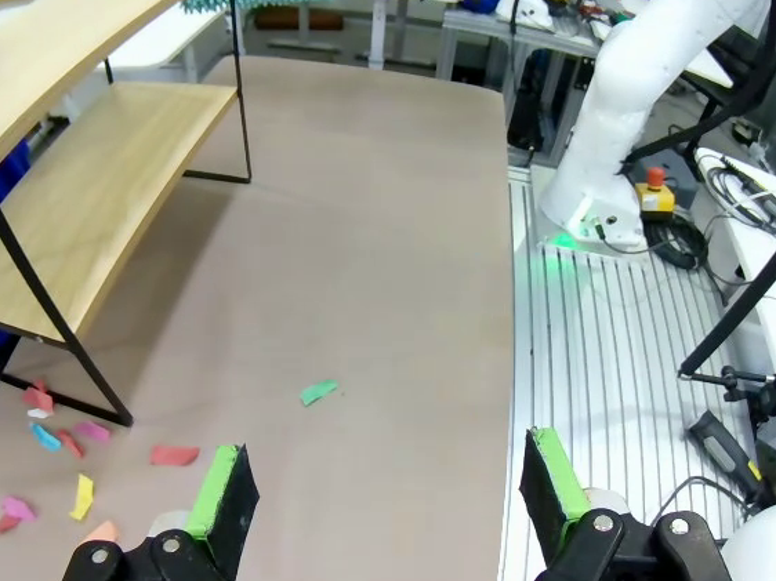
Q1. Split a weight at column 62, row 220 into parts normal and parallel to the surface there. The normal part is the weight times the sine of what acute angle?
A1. About 90 degrees.

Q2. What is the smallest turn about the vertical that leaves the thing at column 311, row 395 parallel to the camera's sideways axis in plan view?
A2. About 32 degrees.

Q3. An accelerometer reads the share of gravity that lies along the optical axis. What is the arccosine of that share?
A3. About 39 degrees.

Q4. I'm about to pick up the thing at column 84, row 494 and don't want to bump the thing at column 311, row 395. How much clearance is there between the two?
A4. About 23.9 cm.

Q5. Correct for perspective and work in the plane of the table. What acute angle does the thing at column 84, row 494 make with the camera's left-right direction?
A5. About 83 degrees.

